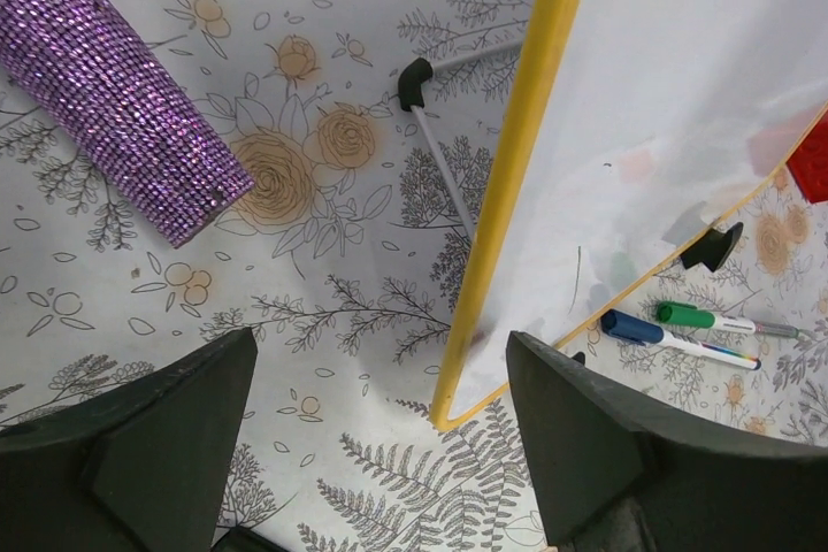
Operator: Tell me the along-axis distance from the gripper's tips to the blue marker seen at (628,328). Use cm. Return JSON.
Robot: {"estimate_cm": 7.2}
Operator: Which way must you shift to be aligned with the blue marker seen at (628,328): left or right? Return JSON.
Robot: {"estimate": "right"}
